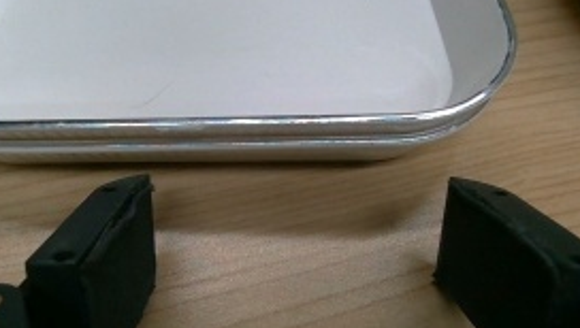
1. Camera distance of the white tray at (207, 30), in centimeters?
Approximately 13.8 centimeters.
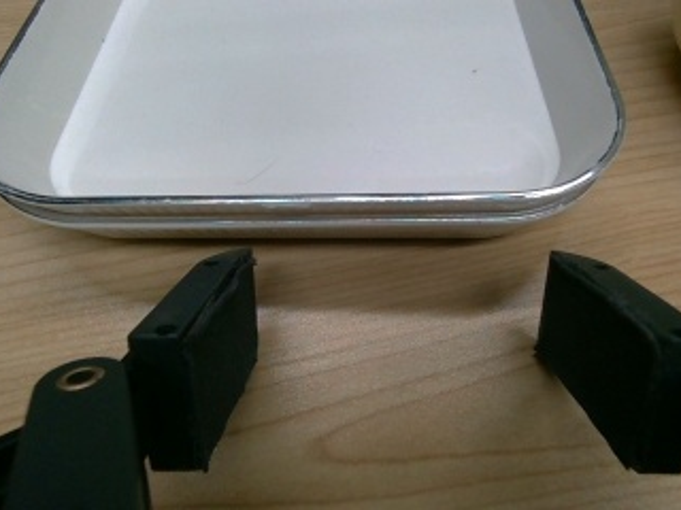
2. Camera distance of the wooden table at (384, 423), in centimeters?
Approximately 9.6 centimeters.
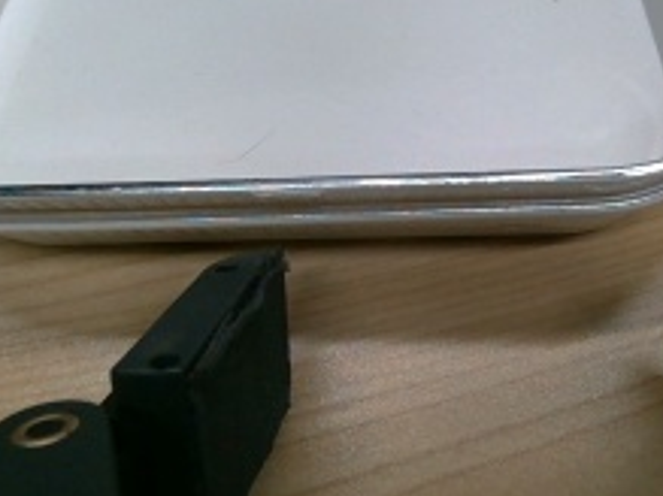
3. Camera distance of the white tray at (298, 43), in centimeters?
Approximately 14.3 centimeters.
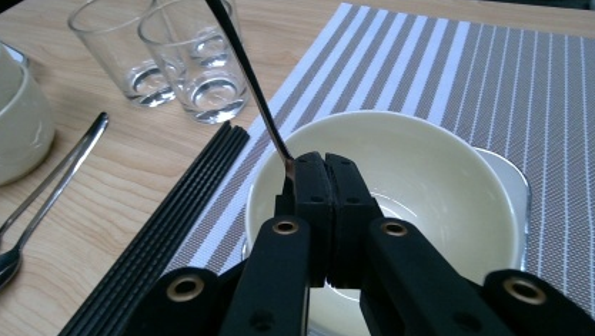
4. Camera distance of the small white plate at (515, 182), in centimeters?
Approximately 20.1 centimeters.
